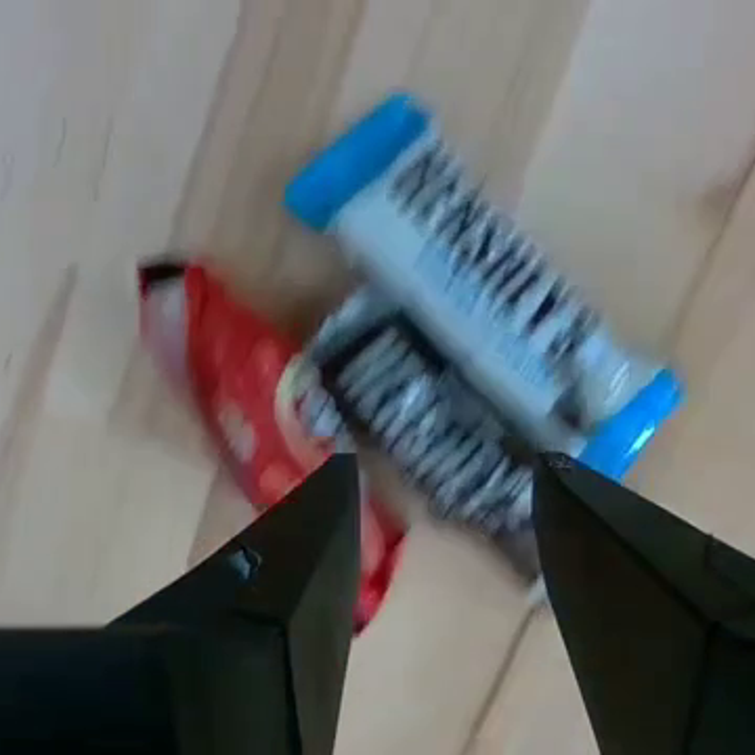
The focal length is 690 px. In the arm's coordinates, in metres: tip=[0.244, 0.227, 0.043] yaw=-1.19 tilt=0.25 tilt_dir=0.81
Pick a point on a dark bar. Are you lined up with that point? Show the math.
Dark bar: at (424, 420)
Where the gripper would land: (465, 444)
Error right in the picture ≈ -0.009 m
Error up in the picture ≈ 0.006 m
Picture right, in the arm's axes = (cos(yaw), sin(yaw)) = (cos(-1.19), sin(-1.19)) = (0.372, -0.928)
Picture up, in the arm's axes = (-sin(yaw), cos(yaw)) = (0.928, 0.372)
Move = error right * picture right + error up * picture up = -0.009 * (0.372, -0.928) + 0.006 * (0.928, 0.372) = (0.002, 0.011) m
New position = tip + move = (0.244, 0.227) + (0.002, 0.011) = (0.246, 0.238) m
Length of the move = sqrt(0.002^2 + 0.011^2) = 0.011 m
Lined up (within 0.02 m)? 0.011 < 0.02, so yes
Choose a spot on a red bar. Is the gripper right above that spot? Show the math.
Red bar: at (256, 420)
Where the gripper would land: (465, 444)
Error right in the picture ≈ -0.040 m
Error up in the picture ≈ 0.007 m
Picture right, in the arm's axes = (cos(yaw), sin(yaw)) = (cos(-1.19), sin(-1.19)) = (0.372, -0.928)
Picture up, in the arm's axes = (-sin(yaw), cos(yaw)) = (0.928, 0.372)
Move = error right * picture right + error up * picture up = -0.040 * (0.372, -0.928) + 0.007 * (0.928, 0.372) = (-0.008, 0.040) m
New position = tip + move = (0.244, 0.227) + (-0.008, 0.040) = (0.236, 0.267) m
Length of the move = sqrt((-0.008)^2 + 0.040^2) = 0.041 m
Lined up (within 0.02 m)? 0.041 >= 0.02, so no
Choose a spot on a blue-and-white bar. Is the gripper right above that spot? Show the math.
Blue-and-white bar: at (479, 284)
Where the gripper would land: (465, 444)
Error right in the picture ≈ 0.002 m
Error up in the picture ≈ 0.032 m
Picture right, in the arm's axes = (cos(yaw), sin(yaw)) = (cos(-1.19), sin(-1.19)) = (0.372, -0.928)
Picture up, in the arm's axes = (-sin(yaw), cos(yaw)) = (0.928, 0.372)
Move = error right * picture right + error up * picture up = 0.002 * (0.372, -0.928) + 0.032 * (0.928, 0.372) = (0.030, 0.010) m
New position = tip + move = (0.244, 0.227) + (0.030, 0.010) = (0.274, 0.237) m
Length of the move = sqrt(0.030^2 + 0.010^2) = 0.032 m
Lined up (within 0.02 m)? 0.032 >= 0.02, so no
